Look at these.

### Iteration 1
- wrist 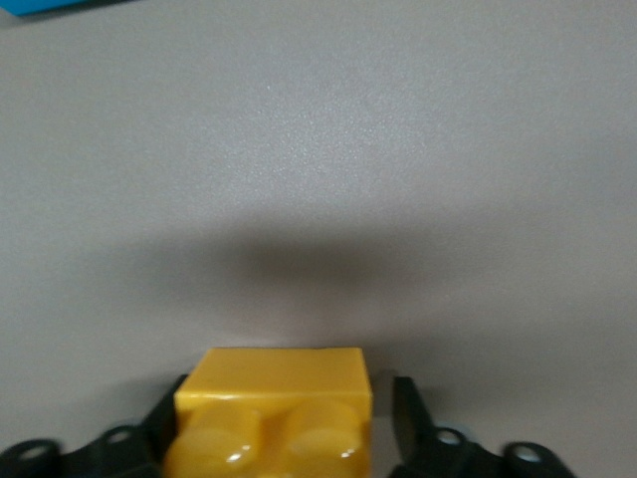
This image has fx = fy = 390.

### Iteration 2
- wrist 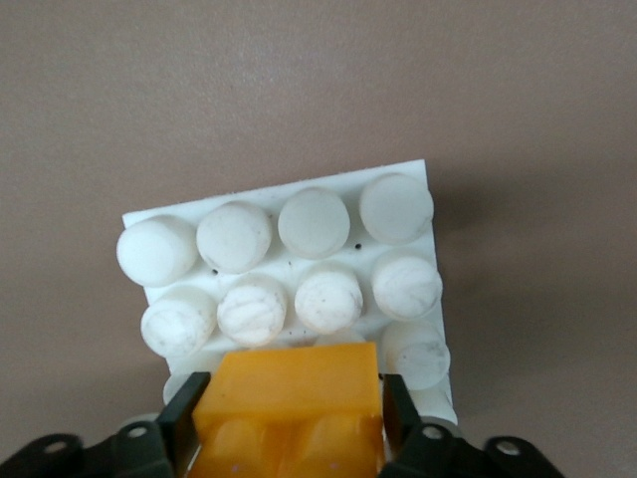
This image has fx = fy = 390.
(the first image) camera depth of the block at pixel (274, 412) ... 118 millimeters.
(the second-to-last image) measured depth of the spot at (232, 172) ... 147 millimeters.
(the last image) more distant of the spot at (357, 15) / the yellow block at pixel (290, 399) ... The spot at (357, 15).
